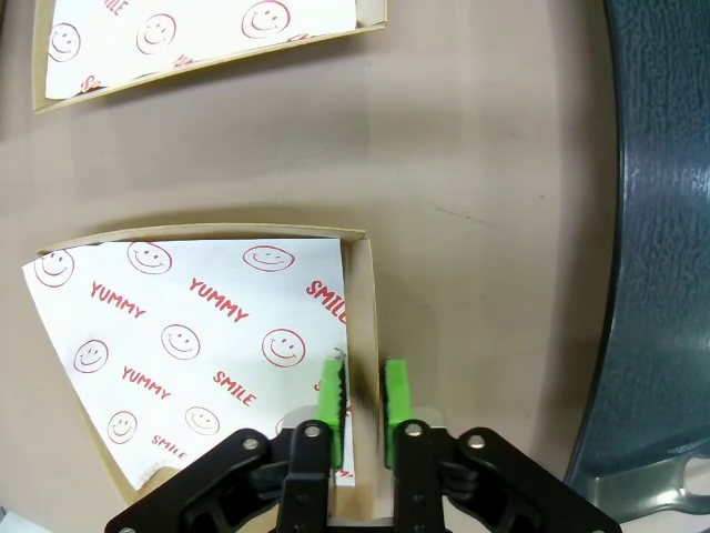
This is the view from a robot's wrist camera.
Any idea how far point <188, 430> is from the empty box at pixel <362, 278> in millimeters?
118

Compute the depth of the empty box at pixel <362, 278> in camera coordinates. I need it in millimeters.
140

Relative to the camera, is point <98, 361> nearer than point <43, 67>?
Nope.

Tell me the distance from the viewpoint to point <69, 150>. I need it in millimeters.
141

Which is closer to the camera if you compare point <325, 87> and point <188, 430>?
point <325, 87>

